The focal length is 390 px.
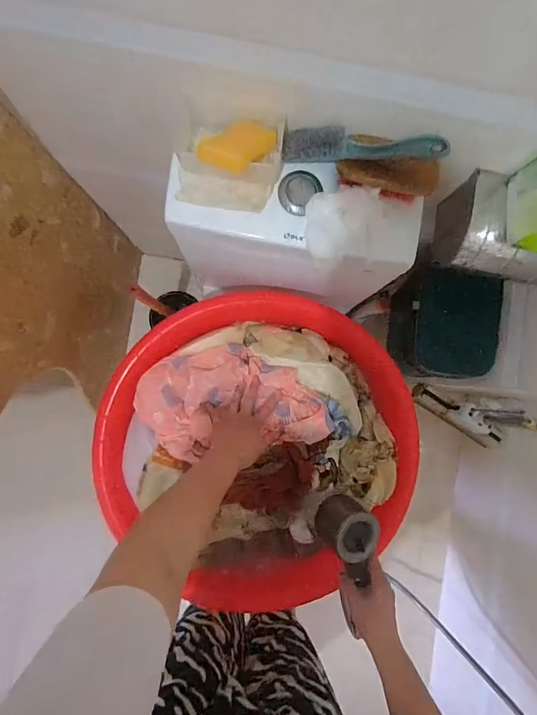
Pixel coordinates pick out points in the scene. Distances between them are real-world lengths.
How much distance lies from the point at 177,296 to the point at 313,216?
779 millimetres

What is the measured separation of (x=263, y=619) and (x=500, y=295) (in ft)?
2.608

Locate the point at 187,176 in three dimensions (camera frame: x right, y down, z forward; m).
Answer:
(-0.102, -0.232, 0.496)

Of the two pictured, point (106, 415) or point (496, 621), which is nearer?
point (106, 415)

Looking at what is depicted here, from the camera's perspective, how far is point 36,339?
71.7cm

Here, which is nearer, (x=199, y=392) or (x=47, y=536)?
(x=199, y=392)

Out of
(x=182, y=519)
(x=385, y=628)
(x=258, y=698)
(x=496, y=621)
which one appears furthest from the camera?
(x=496, y=621)

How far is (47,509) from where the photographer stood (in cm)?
75.3

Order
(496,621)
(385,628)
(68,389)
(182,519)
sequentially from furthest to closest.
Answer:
(496,621)
(68,389)
(385,628)
(182,519)

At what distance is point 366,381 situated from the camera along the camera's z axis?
0.686 meters

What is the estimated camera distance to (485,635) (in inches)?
40.63

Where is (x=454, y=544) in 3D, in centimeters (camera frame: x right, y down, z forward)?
(60.2, 60.4, 122.1)

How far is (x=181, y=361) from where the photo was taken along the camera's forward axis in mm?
633

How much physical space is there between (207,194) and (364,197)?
203mm

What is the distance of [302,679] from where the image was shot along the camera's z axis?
2.016 ft

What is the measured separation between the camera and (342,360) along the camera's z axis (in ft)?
2.232

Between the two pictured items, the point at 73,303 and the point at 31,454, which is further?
the point at 73,303

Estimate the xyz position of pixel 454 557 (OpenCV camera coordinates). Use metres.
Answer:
(0.598, 0.642, 1.211)

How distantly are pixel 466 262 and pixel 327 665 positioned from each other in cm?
117.3

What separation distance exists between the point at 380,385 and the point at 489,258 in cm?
26.2

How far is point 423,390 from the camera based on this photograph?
1.053 metres

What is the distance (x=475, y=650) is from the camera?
3.363ft

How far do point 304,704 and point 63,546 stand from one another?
1.723 ft
